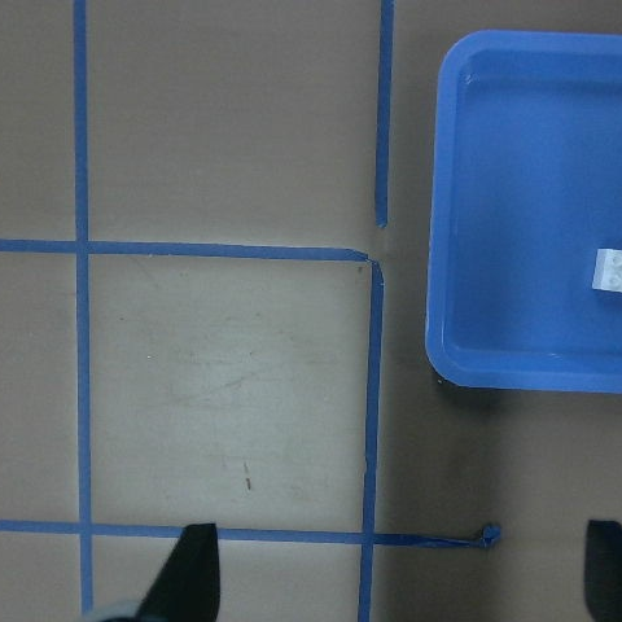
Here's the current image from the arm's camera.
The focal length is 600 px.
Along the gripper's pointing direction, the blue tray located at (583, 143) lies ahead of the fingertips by 330 millimeters.
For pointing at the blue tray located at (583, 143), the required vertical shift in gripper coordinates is up.
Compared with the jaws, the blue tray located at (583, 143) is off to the right.
